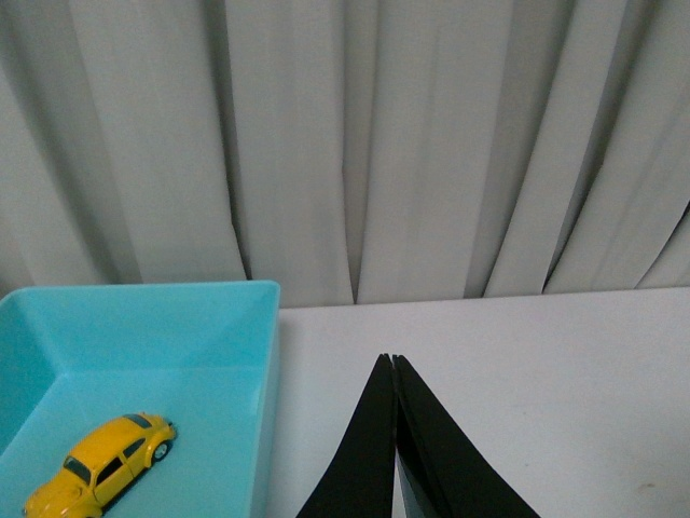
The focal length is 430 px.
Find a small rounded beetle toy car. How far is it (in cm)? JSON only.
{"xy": [102, 464], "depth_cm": 30.3}
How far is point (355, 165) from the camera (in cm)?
43.8
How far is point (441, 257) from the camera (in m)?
0.503
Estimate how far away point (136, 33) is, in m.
0.345
